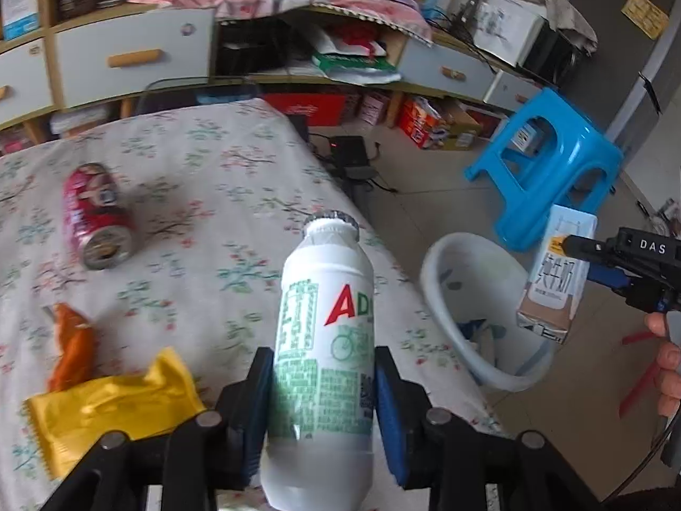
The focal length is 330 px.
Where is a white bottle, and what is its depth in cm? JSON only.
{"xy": [317, 457], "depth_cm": 8.4}
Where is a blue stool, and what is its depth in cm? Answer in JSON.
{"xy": [546, 175], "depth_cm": 72.9}
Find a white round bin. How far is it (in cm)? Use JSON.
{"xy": [472, 283], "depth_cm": 40.3}
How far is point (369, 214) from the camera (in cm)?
79.7
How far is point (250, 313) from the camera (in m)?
0.228
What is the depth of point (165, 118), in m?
0.335
